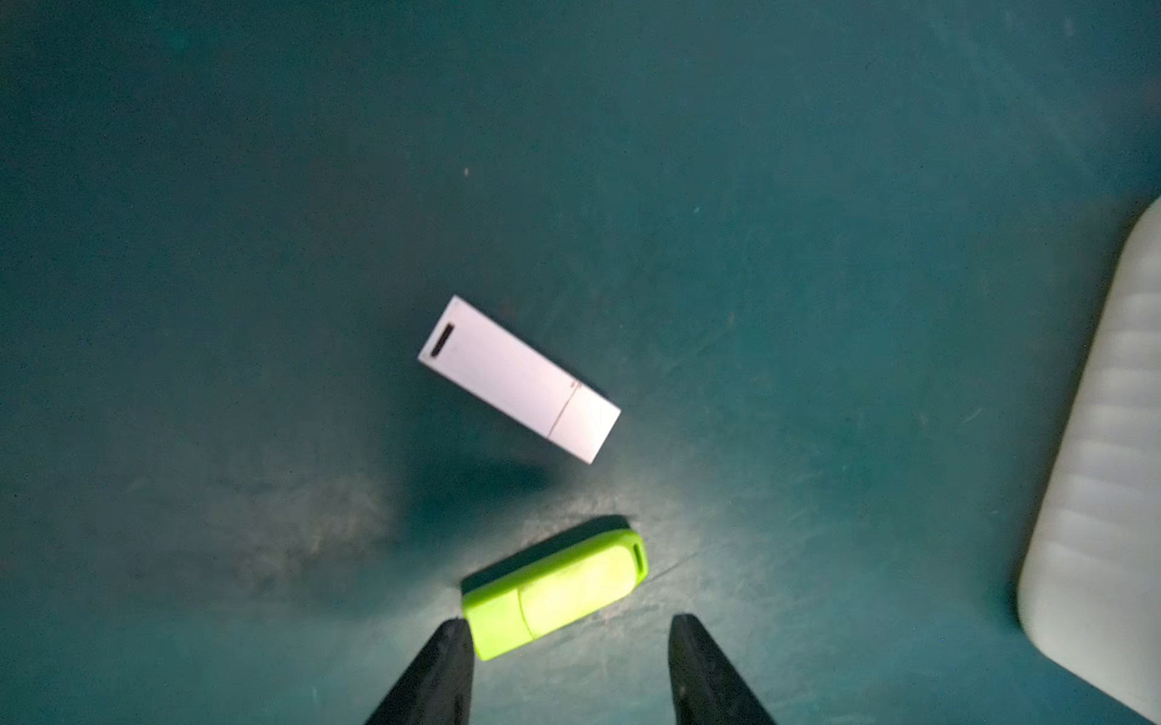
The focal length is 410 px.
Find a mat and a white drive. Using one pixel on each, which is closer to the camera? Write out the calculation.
Mat: at (817, 252), depth ≈ 13.8 cm
White drive: at (518, 376), depth ≈ 11.2 cm
Depths: 11.2 < 13.8
Closer to the camera: white drive
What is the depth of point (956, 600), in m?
0.19
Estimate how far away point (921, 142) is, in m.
0.14
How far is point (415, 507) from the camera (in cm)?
11.3
